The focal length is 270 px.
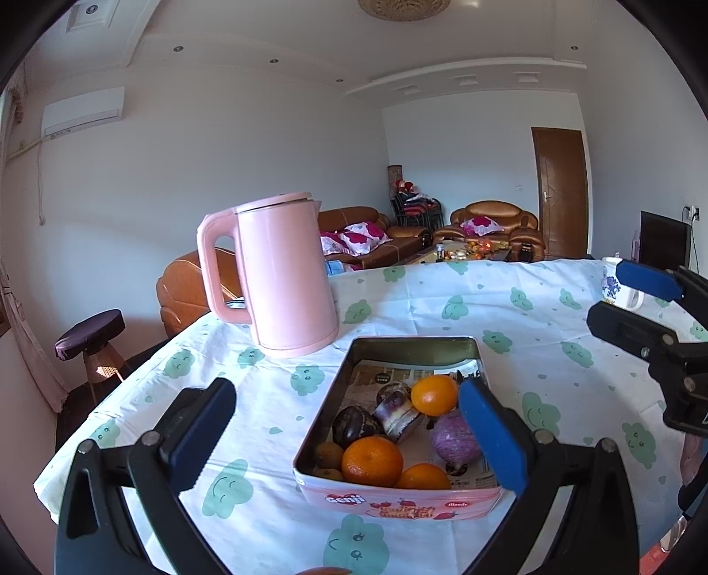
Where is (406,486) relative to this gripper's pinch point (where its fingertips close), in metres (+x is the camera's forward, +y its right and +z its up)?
(0.020, 0.041, -0.091)

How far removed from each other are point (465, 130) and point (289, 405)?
4.701 meters

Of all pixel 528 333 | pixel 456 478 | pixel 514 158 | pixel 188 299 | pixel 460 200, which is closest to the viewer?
pixel 456 478

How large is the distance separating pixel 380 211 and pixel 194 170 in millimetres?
3056

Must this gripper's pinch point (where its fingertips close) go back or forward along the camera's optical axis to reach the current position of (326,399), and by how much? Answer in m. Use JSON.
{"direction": "forward", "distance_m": 0.095}

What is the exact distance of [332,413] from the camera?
0.250 metres

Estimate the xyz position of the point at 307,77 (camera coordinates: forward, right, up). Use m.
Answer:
(2.636, -0.513, 2.986)

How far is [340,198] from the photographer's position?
3.545 meters

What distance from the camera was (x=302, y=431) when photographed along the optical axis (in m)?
0.248

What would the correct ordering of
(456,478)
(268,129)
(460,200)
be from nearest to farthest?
(456,478) → (268,129) → (460,200)

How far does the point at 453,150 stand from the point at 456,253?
9.174ft

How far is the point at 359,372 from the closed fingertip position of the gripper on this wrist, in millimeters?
200

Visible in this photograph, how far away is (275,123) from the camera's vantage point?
2.523m

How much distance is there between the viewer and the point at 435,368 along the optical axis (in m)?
0.314

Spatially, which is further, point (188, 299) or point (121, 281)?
point (121, 281)

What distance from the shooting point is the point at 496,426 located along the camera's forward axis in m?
0.073

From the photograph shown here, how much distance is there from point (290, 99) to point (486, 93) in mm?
3057

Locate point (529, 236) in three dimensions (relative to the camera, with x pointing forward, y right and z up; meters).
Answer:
(2.788, 2.325, 0.832)

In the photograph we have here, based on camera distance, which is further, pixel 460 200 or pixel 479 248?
pixel 460 200

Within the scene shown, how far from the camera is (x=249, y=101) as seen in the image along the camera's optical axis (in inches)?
86.61

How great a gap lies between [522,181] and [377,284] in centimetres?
422.2

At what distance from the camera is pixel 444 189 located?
4.021 metres

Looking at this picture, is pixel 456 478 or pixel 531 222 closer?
pixel 456 478

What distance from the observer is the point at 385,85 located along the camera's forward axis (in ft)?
10.065

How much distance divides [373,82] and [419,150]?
1.446 meters

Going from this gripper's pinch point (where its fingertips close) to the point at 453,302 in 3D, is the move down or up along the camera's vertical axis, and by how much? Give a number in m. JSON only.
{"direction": "up", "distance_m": 0.034}

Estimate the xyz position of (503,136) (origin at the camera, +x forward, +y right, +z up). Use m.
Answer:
(3.100, 2.452, 2.589)
